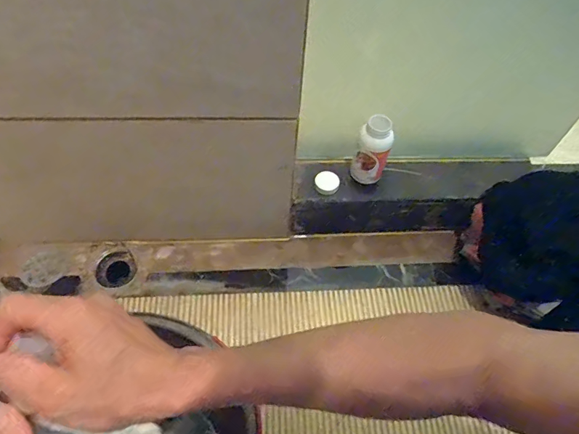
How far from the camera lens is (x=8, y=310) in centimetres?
24.4

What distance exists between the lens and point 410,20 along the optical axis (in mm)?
386

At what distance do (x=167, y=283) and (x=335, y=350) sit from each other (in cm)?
42.0

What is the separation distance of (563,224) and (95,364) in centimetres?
61.0

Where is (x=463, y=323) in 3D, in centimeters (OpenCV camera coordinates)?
(12.8, 7.8, 31.0)

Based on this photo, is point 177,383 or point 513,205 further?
point 513,205

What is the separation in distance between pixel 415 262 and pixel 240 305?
0.296 metres

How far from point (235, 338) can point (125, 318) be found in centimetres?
36.6

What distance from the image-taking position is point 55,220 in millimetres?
683

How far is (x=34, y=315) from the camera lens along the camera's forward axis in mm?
243

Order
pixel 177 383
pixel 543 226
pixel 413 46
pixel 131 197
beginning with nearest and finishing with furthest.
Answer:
pixel 177 383 → pixel 413 46 → pixel 543 226 → pixel 131 197

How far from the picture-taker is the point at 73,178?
0.651 meters

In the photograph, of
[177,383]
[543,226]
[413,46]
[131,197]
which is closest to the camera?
[177,383]

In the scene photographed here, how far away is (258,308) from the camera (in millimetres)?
638

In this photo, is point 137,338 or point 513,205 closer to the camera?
point 137,338

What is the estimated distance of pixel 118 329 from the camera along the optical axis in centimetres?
25.8

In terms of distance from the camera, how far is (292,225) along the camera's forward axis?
2.223 feet

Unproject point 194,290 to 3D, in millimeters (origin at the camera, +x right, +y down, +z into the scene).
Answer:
(-149, 115, 662)

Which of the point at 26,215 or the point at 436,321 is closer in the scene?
the point at 436,321

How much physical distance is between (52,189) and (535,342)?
0.661 meters

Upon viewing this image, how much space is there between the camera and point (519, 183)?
0.602m

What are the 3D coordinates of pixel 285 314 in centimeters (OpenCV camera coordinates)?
(-0.7, 14.8, 64.1)

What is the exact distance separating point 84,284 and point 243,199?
283 millimetres
